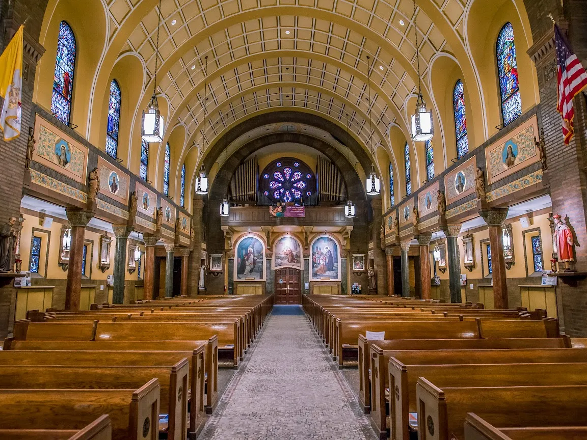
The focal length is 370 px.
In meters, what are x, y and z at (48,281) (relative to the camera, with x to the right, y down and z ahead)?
(-8.30, 2.10, 12.31)

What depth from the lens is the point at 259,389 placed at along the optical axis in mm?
5350

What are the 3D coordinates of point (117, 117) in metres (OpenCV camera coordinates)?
(-6.37, -3.72, 13.22)

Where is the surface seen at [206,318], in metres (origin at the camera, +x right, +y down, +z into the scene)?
(-1.73, 1.96, 7.29)

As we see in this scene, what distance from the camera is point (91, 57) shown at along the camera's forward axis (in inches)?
427

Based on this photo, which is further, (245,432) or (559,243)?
(559,243)

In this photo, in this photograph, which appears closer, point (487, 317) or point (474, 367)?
point (474, 367)

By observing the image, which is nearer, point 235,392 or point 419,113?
point 235,392

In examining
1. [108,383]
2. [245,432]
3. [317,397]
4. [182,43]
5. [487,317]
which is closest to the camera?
[108,383]

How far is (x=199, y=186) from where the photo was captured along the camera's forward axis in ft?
48.7

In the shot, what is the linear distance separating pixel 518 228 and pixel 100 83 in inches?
577

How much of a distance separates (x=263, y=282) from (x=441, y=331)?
65.9ft

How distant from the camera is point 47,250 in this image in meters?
12.4

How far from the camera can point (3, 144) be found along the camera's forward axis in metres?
6.95

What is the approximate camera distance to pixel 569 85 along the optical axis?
20.0 ft

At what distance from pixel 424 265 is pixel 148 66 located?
45.4 feet

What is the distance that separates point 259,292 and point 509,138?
1874 centimetres

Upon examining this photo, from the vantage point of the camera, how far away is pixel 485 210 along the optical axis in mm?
10714

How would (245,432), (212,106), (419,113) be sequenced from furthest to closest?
(212,106) > (419,113) > (245,432)

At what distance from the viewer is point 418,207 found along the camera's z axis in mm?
16519

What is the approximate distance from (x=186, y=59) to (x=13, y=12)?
8061 millimetres

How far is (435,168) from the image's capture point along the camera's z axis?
14.6 meters

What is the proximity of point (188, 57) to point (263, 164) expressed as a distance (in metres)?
13.1
